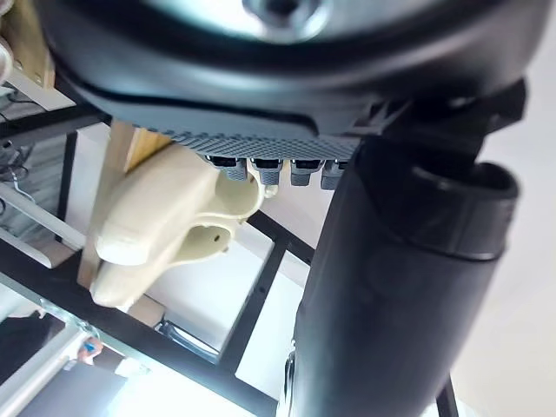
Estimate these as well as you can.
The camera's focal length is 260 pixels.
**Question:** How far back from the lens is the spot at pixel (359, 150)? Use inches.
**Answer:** 2.1

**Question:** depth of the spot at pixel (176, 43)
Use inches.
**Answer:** 1.5

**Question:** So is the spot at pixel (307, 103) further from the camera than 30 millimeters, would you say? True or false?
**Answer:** True.

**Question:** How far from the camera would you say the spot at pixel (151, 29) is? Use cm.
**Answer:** 3.5

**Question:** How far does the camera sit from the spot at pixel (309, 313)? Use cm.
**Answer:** 5.9

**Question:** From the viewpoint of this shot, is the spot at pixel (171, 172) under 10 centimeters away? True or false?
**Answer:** False.

